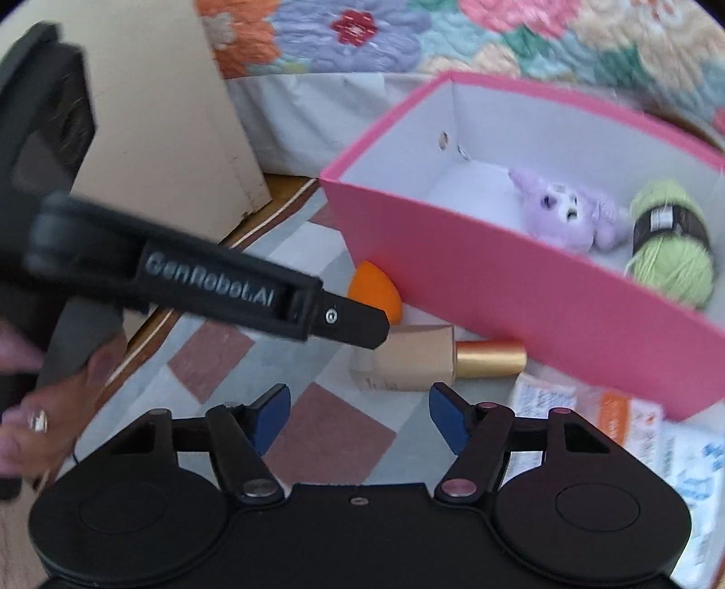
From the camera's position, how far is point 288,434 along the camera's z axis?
0.697ft

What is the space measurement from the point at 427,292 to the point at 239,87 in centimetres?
36.3

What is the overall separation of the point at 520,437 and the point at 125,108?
0.357 meters

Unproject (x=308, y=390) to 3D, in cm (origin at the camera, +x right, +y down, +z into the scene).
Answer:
(-3.4, 5.3, 23.0)

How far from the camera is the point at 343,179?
0.213 metres

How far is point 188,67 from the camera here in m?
0.234

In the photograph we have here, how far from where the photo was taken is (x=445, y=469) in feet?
0.594

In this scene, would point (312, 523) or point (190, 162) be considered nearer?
point (312, 523)

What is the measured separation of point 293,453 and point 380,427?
59 mm

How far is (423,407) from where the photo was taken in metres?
0.207

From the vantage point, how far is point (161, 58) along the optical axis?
8.13 inches

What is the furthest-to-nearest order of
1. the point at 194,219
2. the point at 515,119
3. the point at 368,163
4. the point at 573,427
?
the point at 194,219, the point at 515,119, the point at 368,163, the point at 573,427

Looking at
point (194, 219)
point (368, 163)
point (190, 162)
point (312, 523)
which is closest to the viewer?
point (312, 523)

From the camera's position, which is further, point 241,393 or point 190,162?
point 190,162

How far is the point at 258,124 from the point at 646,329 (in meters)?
0.452

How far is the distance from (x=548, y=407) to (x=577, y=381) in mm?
47

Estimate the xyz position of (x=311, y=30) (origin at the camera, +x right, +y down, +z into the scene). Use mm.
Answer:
(-50, -310, 269)

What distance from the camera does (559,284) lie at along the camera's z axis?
144 millimetres

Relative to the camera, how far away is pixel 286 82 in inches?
12.81

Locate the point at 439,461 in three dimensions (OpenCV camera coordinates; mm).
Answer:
(49, 88, 184)

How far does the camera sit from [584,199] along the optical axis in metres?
0.231
